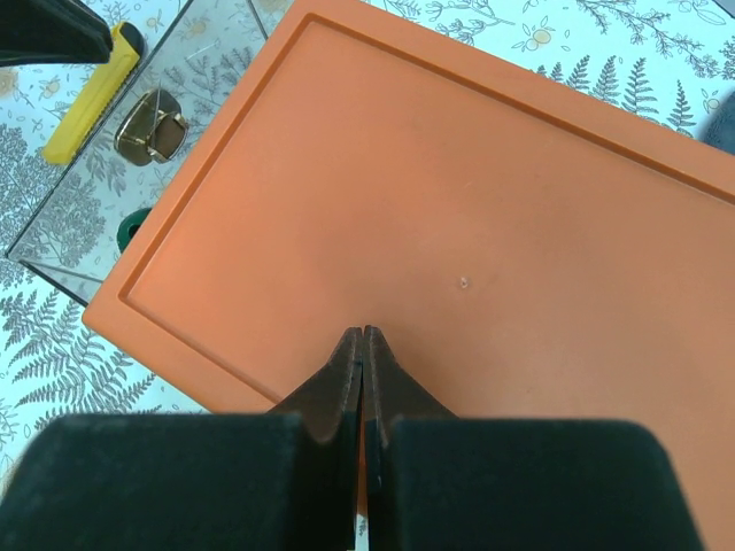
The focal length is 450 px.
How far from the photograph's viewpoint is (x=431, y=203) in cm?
15.9

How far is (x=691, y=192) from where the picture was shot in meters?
0.149

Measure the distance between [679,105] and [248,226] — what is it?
1.014ft

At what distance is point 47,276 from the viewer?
334 millimetres

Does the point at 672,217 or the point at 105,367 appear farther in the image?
the point at 105,367

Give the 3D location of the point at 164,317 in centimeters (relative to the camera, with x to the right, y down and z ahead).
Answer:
(-7.3, 1.3, 16.1)

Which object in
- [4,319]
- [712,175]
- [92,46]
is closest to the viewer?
[712,175]

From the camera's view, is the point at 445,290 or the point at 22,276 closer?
the point at 445,290

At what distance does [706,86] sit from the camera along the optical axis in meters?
0.305

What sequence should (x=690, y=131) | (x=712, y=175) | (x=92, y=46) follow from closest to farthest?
(x=712, y=175), (x=92, y=46), (x=690, y=131)

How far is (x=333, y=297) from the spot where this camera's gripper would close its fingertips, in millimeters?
18

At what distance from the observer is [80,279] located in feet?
1.084

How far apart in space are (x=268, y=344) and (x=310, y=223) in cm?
4.5

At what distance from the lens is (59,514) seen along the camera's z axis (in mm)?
30

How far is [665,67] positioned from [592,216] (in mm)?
244

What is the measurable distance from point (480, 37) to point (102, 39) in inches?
10.16

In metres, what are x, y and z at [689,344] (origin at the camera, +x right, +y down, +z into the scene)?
(0.100, 0.020, 0.139)

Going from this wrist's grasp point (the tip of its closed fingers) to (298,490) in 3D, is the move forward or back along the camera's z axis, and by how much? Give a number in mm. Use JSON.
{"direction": "back", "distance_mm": 111}

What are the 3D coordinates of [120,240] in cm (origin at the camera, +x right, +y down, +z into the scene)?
(-17.6, -2.8, 31.8)

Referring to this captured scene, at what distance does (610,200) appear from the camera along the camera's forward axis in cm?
15.1

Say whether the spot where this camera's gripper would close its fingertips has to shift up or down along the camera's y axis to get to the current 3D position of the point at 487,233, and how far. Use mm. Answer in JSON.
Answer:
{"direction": "up", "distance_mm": 35}

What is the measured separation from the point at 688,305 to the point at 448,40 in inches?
4.91

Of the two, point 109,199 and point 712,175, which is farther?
point 109,199

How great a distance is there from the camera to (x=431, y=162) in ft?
0.532

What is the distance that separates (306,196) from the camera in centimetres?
16.4

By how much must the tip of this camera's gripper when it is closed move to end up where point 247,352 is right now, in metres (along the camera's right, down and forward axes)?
(-0.040, 0.006, 0.005)

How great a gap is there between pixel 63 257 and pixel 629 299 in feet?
1.207
